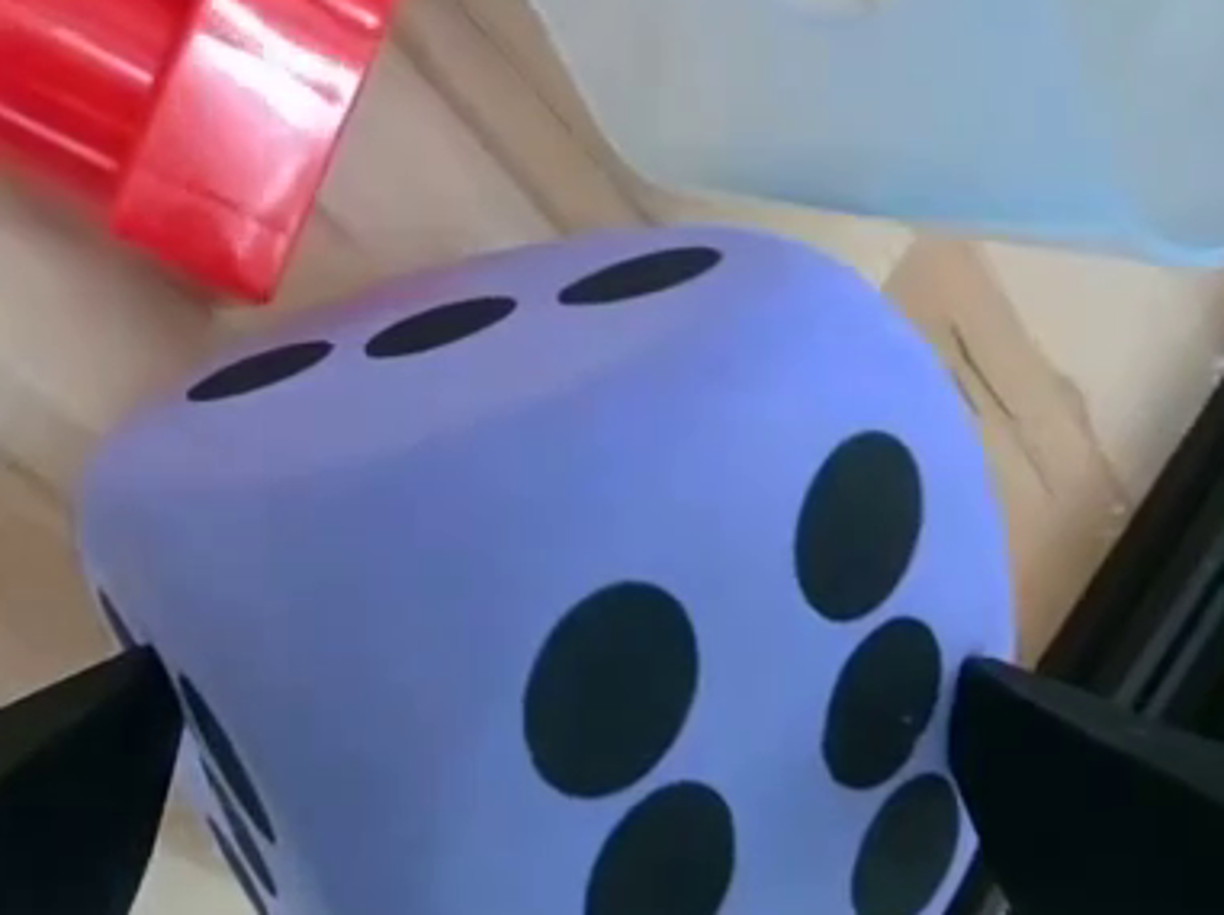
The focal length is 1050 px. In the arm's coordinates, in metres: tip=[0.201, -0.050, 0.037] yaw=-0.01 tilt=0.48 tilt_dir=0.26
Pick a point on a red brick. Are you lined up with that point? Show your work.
Red brick: at (165, 78)
Where the gripper would land: (571, 691)
Error right in the picture ≈ -0.033 m
Error up in the picture ≈ 0.061 m
Picture right, in the arm's axes = (cos(yaw), sin(yaw)) = (cos(-0.01), sin(-0.01)) = (1.000, -0.010)
Picture up, in the arm's axes = (-sin(yaw), cos(yaw)) = (0.010, 1.000)
Move = error right × picture right + error up × picture up = -0.033 × (1.000, -0.010) + 0.061 × (0.010, 1.000) = (-0.032, 0.061) m
Goal = tip + move = (0.201, -0.050) + (-0.032, 0.061) = (0.169, 0.011) m
Distance to move = √((-0.032)² + 0.061²) = 0.069 m
Lined up (within 0.02 m)? 0.069 ≥ 0.02, so no
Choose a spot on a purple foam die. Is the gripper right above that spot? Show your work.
Purple foam die: at (534, 640)
Where the gripper would land: (571, 691)
Error right in the picture ≈ -0.018 m
Error up in the picture ≈ 0.016 m
Picture right, in the arm's axes = (cos(yaw), sin(yaw)) = (cos(-0.01), sin(-0.01)) = (1.000, -0.010)
Picture up, in the arm's axes = (-sin(yaw), cos(yaw)) = (0.010, 1.000)
Move = error right × picture right + error up × picture up = -0.018 × (1.000, -0.010) + 0.016 × (0.010, 1.000) = (-0.018, 0.016) m
Goal = tip + move = (0.201, -0.050) + (-0.018, 0.016) = (0.183, -0.034) m
Distance to move = √((-0.018)² + 0.016²) = 0.024 m
Lined up (within 0.02 m)? 0.024 ≥ 0.02, so no
